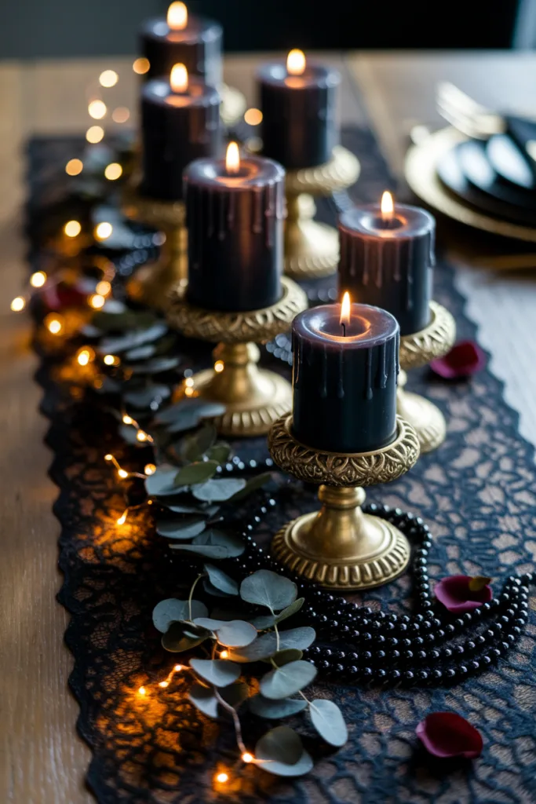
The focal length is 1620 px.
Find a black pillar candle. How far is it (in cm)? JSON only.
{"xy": [235, 231], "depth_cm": 124.4}
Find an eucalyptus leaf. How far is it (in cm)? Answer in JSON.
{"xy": [275, 707], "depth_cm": 99.4}
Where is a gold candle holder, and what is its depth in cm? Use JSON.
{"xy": [340, 512], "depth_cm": 113.2}
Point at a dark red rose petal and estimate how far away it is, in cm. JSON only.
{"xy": [449, 736], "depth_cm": 98.0}
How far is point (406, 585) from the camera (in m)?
1.126
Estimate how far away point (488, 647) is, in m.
1.064
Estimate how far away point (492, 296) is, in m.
1.496
